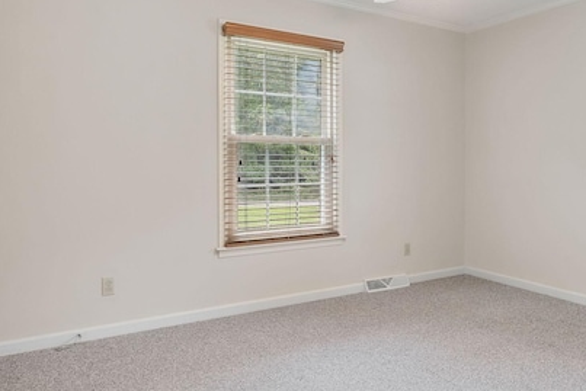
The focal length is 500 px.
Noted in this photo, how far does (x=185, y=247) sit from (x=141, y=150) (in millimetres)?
709

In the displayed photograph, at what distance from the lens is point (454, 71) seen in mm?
4556

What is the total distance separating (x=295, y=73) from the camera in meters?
3.84

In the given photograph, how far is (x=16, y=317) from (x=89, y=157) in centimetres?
98

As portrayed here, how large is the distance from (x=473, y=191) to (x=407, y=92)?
1160 millimetres

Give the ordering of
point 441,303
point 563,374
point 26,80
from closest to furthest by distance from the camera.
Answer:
point 563,374 < point 26,80 < point 441,303

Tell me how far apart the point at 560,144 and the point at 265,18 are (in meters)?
2.52

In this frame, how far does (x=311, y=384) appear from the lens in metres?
2.51

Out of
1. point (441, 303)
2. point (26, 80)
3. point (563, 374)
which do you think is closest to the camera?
point (563, 374)

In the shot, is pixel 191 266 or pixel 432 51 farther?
pixel 432 51

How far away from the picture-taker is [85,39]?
3127 mm

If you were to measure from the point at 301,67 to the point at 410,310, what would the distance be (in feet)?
6.64

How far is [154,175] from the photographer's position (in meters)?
3.36

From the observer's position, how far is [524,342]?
2.94 metres

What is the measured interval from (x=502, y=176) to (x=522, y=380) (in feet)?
7.49

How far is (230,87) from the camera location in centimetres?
359

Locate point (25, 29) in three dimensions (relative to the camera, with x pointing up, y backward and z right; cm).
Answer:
(95, -299, -151)

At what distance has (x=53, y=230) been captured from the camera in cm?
311

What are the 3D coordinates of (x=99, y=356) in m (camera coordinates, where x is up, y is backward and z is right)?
(-0.89, -2.96, -1.06)

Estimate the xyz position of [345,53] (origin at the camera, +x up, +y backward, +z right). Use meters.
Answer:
(1.17, -4.00, 0.43)

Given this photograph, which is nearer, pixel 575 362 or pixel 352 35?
pixel 575 362

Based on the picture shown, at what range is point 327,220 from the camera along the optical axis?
13.4ft

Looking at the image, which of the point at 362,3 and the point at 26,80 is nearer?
the point at 26,80
